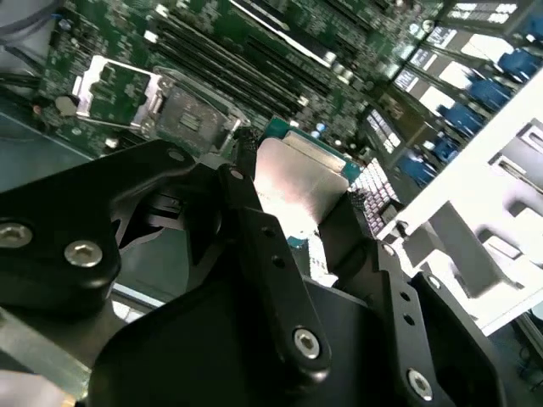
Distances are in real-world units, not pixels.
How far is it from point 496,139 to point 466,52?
0.081 metres

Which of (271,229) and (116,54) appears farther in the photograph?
(116,54)

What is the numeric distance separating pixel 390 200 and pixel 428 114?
0.206ft

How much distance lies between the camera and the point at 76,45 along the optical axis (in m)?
0.306

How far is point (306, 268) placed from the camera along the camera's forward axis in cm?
32.4

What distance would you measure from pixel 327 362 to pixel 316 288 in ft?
0.084

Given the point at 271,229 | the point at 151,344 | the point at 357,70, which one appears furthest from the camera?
the point at 357,70

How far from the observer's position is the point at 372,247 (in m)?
0.119

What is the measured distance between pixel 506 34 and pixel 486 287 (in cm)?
19.1

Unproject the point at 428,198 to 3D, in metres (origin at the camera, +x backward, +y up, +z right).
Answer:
(-0.204, 0.002, 0.096)

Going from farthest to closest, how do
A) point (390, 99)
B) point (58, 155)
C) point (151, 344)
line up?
point (58, 155) → point (390, 99) → point (151, 344)

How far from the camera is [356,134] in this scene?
340 millimetres

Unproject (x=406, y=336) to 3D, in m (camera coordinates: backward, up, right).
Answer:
(-0.077, -0.031, 0.031)

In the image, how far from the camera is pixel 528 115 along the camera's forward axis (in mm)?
174

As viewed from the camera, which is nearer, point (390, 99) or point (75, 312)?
point (75, 312)

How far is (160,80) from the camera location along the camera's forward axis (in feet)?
1.023

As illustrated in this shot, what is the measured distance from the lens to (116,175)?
86 mm

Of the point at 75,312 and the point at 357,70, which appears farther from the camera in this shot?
the point at 357,70

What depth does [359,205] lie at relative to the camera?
0.469 feet

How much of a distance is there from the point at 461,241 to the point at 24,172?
1.357ft

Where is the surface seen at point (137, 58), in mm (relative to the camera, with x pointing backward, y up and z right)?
(-311, 134, -123)

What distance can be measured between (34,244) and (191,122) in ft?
0.970

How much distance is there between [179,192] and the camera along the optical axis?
10.1cm
